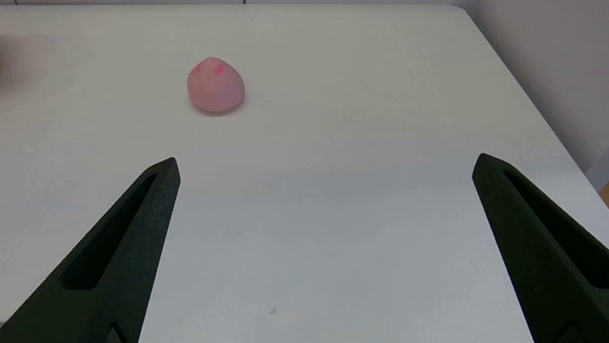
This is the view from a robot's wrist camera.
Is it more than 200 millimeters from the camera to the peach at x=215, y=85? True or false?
true
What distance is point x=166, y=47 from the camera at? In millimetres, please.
555 millimeters
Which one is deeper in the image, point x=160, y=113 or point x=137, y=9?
point x=137, y=9
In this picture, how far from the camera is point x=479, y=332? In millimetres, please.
260 millimeters
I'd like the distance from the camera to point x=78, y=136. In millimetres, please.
405 millimeters
